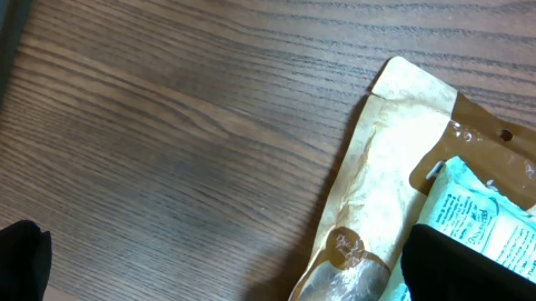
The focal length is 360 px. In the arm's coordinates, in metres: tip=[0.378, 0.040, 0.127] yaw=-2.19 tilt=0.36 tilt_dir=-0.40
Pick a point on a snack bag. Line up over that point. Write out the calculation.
Snack bag: at (422, 126)
Going straight down, the gripper lands at: (232, 148)
Gap right in the image ≈ 0.106 m
Gap up in the image ≈ 0.019 m
Image right, in the arm's axes = (cos(yaw), sin(yaw)) = (cos(-2.19), sin(-2.19)) = (-0.580, -0.814)
Image up, in the arm's axes = (-sin(yaw), cos(yaw)) = (0.814, -0.580)
Move = gap right · image right + gap up · image up = 0.106 · (-0.580, -0.814) + 0.019 · (0.814, -0.580) = (-0.046, -0.097) m
Target = tip + move = (0.378, 0.040) + (-0.046, -0.097) = (0.332, -0.057) m
Distance to move = √((-0.046)² + (-0.097)²) = 0.107 m
Lined up before moving (within 0.02 m)? 0.107 ≥ 0.02, so no
